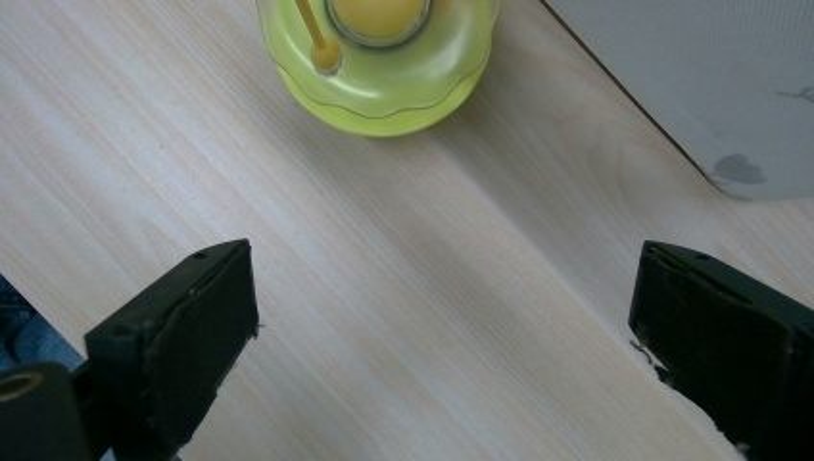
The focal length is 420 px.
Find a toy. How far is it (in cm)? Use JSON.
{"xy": [384, 66], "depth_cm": 14.3}
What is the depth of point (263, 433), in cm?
19.7
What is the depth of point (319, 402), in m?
0.197
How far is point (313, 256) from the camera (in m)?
0.197
